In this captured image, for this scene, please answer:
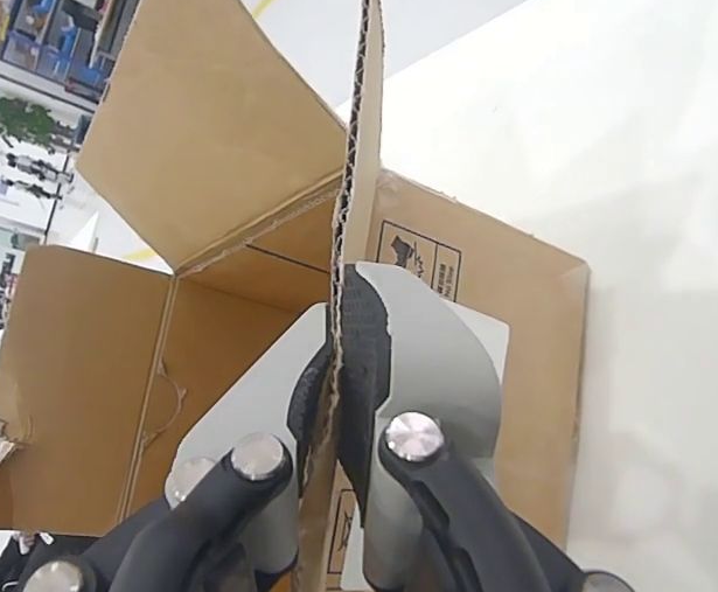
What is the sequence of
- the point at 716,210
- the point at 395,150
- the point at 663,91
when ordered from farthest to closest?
1. the point at 395,150
2. the point at 663,91
3. the point at 716,210

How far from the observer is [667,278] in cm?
28.9

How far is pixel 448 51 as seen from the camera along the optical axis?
0.511 metres

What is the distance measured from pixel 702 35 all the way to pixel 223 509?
1.184ft

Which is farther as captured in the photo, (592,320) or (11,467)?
(11,467)

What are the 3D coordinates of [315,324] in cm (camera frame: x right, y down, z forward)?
(-1.0, 0.6, 11.9)

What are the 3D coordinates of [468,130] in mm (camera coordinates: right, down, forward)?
(86, -133, 456)

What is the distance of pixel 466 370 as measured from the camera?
0.097 m

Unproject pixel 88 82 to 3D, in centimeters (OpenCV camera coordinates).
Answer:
(-274.1, -213.8, 555.0)

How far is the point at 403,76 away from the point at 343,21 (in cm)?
188.4

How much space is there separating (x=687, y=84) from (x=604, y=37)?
0.080 meters

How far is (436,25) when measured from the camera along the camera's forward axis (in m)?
1.696

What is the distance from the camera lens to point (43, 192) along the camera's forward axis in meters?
6.288

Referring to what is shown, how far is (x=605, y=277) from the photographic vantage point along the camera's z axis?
12.54 inches

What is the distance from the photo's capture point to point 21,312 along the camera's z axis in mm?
417

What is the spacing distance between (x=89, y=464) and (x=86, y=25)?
6094 millimetres

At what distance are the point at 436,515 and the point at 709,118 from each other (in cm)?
30.6

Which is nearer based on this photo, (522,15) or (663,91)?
(663,91)

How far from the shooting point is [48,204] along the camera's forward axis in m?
6.422

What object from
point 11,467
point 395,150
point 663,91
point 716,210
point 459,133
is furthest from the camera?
point 395,150

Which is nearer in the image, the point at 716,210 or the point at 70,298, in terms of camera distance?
the point at 716,210

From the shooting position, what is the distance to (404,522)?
0.083 m

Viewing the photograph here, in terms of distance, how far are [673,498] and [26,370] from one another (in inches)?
16.89
